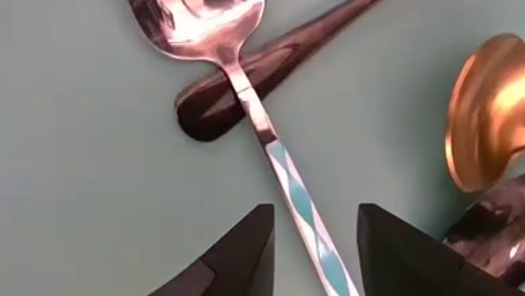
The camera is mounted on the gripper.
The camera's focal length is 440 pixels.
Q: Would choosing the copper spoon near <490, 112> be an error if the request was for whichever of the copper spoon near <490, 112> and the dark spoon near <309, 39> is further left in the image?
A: Yes
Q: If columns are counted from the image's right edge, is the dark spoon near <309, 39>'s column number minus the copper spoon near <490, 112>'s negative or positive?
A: Positive
